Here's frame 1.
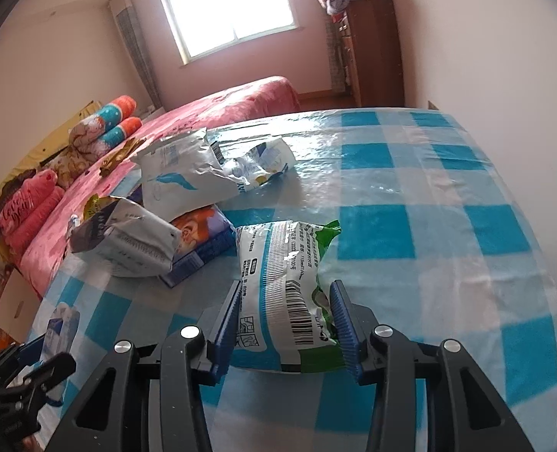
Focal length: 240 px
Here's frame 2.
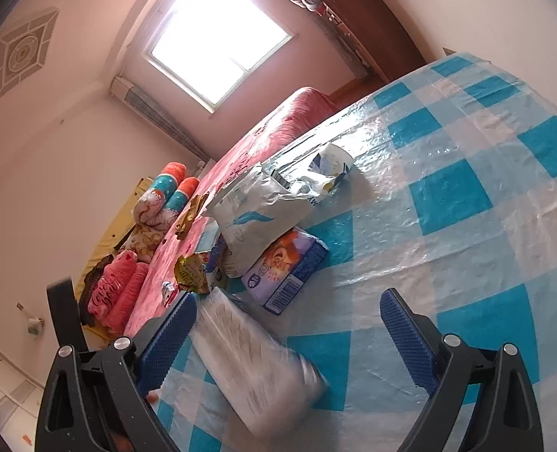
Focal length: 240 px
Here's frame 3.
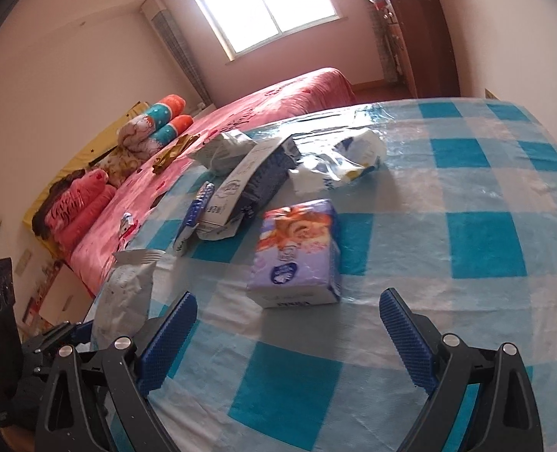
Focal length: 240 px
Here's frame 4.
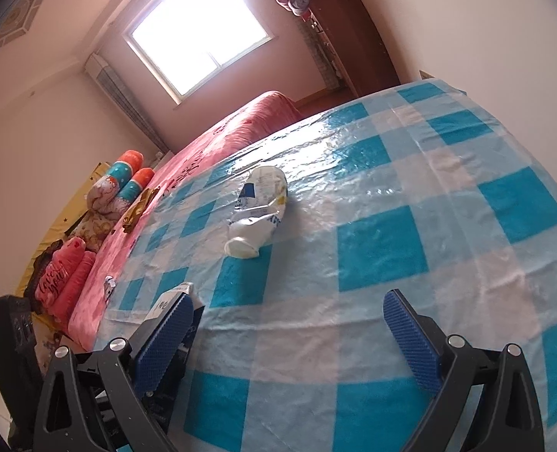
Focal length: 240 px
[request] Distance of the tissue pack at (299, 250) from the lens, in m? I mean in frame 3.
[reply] 0.144
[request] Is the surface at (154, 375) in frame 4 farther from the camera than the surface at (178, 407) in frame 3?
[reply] nope
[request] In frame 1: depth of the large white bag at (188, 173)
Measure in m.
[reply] 0.203
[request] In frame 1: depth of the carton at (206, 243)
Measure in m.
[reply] 0.176
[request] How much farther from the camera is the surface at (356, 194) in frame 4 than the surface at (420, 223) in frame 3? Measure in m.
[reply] 0.038
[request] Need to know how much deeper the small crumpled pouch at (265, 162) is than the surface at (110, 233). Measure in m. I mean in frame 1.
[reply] 0.122
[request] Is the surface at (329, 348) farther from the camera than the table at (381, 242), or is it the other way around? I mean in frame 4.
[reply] table at (381, 242)
